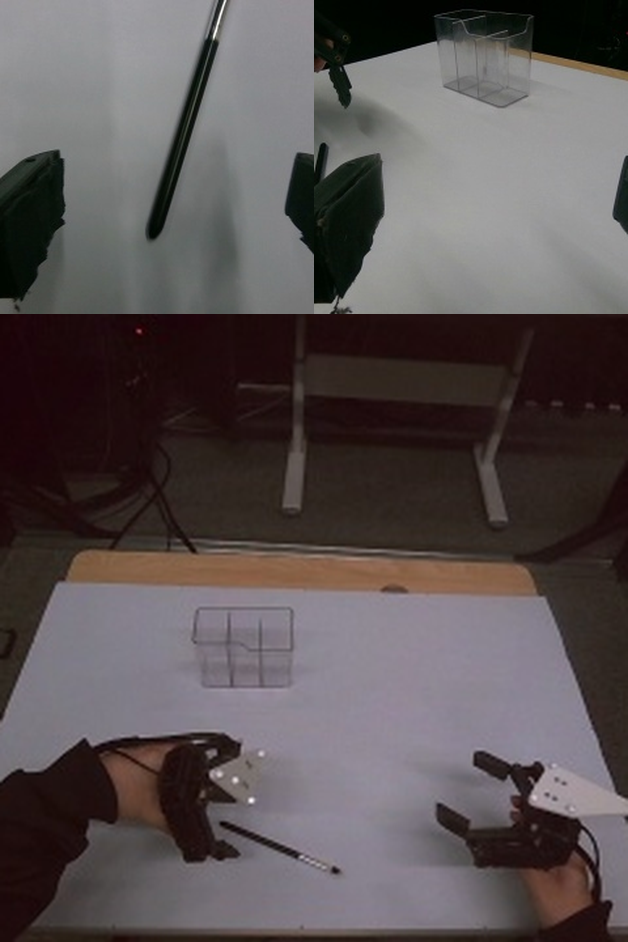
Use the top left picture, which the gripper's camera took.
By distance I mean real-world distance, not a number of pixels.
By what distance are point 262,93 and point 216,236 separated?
77 mm

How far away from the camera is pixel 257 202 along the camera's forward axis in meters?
0.142

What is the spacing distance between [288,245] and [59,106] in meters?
0.135

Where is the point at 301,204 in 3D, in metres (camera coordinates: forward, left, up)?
(0.090, -0.045, -0.015)

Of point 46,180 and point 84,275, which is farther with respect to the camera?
point 84,275

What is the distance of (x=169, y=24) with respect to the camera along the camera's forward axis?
0.152m

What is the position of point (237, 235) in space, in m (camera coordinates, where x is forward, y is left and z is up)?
(0.140, -0.039, -0.038)

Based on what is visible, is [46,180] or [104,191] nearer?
[46,180]

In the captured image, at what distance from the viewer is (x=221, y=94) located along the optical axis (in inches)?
5.84

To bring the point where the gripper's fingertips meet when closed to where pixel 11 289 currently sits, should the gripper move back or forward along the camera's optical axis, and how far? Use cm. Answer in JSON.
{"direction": "back", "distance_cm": 4.5}

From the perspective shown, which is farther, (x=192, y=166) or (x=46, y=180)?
(x=192, y=166)

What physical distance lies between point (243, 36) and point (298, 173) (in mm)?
93

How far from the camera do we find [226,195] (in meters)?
0.142

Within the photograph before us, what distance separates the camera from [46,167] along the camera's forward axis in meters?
0.088

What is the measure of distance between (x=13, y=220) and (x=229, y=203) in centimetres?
10.3

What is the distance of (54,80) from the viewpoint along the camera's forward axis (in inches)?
5.83

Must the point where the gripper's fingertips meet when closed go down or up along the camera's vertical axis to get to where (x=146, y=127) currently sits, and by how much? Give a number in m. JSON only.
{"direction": "up", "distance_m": 0.023}

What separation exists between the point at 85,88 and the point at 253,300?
0.134 meters

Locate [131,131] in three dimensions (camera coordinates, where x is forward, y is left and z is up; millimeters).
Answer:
(145, 13, 13)

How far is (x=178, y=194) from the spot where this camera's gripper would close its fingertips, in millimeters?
31

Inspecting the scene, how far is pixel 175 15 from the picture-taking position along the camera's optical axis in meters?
0.153

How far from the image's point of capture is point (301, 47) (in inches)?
5.98

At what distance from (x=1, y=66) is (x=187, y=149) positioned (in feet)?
0.355

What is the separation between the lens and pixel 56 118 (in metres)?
0.146

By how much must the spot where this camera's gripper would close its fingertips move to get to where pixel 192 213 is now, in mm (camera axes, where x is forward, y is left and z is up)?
(27, -11, -21)
